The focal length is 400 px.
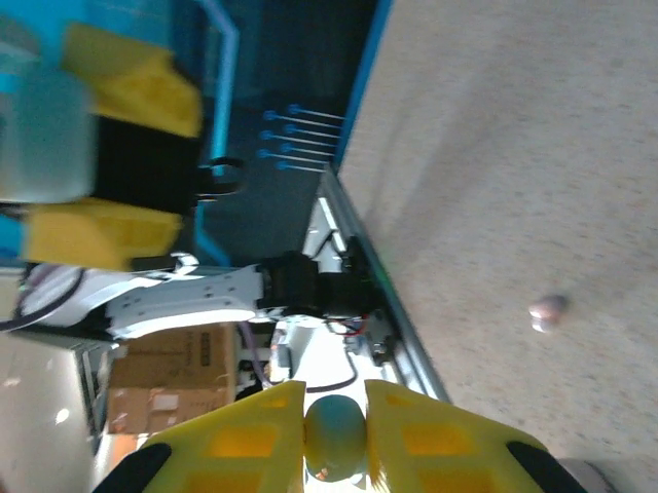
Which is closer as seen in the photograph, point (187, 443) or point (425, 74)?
point (187, 443)

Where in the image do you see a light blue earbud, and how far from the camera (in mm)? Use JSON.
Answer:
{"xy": [336, 437], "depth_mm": 83}

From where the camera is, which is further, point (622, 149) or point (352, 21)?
point (352, 21)

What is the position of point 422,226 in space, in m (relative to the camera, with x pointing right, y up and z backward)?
(0.103, 0.027, -0.452)

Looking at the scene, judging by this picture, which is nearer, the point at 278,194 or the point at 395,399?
the point at 395,399

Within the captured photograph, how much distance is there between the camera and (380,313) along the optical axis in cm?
51.4

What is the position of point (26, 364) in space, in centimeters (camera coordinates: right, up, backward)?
(-351.8, -131.4, -460.3)

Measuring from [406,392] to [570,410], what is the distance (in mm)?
246

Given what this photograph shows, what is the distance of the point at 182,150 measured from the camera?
0.18 m

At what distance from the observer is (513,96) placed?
1.093 feet

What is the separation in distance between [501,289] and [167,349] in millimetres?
2006

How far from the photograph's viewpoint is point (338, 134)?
2.471ft

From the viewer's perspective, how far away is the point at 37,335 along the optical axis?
0.42m

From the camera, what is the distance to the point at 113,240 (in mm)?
144

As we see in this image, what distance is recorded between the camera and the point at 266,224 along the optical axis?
33.10 inches

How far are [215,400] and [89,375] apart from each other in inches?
218.40

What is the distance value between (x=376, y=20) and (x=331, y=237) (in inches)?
14.01

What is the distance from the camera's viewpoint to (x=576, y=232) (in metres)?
0.27
